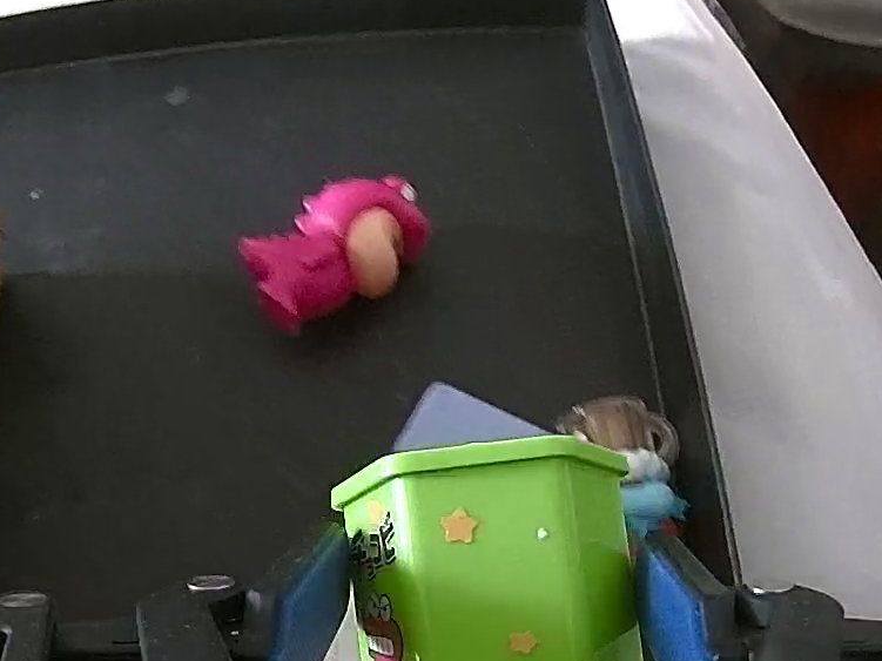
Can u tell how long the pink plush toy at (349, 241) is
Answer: 5.4 cm
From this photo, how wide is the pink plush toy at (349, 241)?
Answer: 3.3 cm
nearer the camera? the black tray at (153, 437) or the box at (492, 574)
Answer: the box
